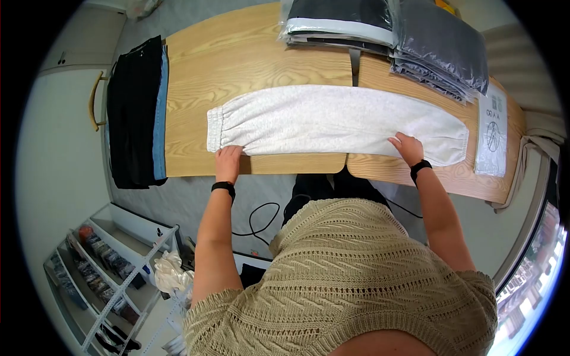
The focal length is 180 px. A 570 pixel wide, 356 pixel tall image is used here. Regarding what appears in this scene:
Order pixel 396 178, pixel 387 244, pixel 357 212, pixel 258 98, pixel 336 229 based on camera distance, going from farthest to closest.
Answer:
pixel 396 178 → pixel 258 98 → pixel 357 212 → pixel 336 229 → pixel 387 244

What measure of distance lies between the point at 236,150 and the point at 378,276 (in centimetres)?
44.8

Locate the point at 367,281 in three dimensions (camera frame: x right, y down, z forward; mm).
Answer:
(82, 108, 171)

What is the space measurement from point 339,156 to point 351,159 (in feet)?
0.123

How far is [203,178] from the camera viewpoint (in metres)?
1.374

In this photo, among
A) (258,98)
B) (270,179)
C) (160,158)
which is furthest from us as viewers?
(270,179)

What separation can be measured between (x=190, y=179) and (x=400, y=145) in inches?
61.11

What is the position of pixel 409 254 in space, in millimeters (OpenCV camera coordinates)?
(149, 90, 189)

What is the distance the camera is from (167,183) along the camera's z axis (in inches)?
59.25

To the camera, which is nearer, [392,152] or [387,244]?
[387,244]

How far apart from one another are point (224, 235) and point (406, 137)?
520 millimetres

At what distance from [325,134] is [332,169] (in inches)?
4.92

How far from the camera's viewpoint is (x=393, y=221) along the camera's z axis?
0.369m

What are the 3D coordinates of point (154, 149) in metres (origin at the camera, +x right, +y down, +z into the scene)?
(-0.564, -0.143, 0.565)

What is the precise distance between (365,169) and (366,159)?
3.1 cm

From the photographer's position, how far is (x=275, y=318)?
0.494ft

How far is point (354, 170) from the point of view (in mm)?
531

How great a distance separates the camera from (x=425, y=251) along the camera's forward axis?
0.636ft

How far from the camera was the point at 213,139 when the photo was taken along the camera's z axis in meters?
0.489

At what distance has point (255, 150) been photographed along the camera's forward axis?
20.02 inches

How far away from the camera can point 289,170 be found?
1.854 ft

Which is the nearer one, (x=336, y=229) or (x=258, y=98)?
(x=336, y=229)
